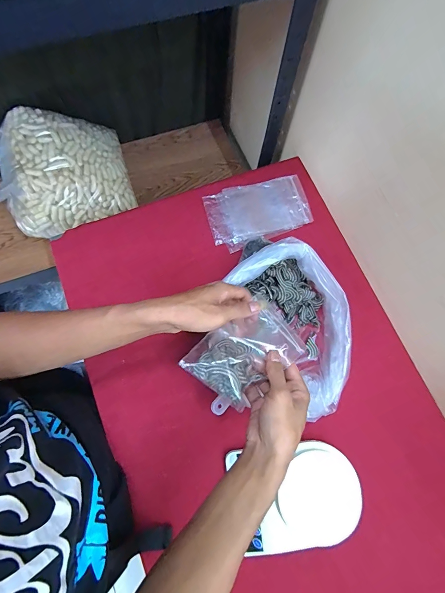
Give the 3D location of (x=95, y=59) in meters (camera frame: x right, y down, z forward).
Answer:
(-0.249, -0.464, 0.596)

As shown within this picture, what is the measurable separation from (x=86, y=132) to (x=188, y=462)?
2.219 feet

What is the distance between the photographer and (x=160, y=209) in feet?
1.832

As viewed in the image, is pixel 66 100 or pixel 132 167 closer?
pixel 66 100

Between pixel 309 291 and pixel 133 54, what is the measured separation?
0.599 m

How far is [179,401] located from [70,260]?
0.310 m

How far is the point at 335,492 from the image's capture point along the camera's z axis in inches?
16.53

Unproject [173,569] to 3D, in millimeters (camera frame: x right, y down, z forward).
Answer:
(-47, 264, 295)

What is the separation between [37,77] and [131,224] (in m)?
0.349

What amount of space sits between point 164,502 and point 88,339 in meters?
0.265

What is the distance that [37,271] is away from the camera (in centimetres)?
73.9

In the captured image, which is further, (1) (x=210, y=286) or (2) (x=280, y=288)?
(2) (x=280, y=288)

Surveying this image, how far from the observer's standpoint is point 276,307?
1.711 feet

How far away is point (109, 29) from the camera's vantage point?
343 millimetres

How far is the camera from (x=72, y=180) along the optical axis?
611 millimetres

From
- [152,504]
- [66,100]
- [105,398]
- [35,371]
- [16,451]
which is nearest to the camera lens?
[16,451]

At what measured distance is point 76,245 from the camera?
543 mm

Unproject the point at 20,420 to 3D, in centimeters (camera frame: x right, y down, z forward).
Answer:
(-18.2, 11.1, 27.4)

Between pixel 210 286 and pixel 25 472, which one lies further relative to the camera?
pixel 210 286

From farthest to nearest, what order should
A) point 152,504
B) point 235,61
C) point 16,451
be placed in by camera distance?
1. point 235,61
2. point 152,504
3. point 16,451

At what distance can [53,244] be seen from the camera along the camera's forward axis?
0.543 metres

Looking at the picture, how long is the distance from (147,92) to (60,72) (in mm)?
201

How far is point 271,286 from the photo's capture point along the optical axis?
51.5cm
